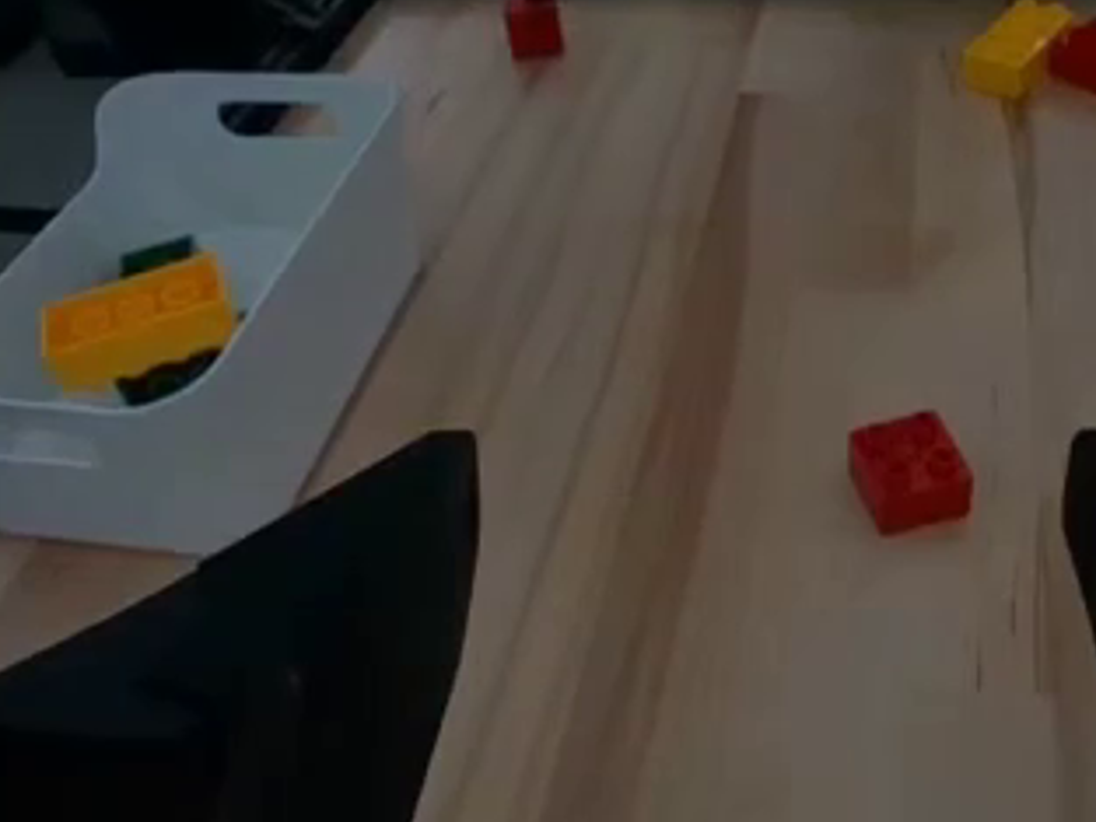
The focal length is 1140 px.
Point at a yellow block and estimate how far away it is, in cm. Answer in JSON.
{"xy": [138, 323], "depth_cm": 40.7}
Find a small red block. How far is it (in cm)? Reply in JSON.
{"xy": [533, 36], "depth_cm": 64.1}
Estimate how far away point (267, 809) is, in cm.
6.5
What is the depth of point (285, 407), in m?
0.394
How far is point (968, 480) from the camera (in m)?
0.369
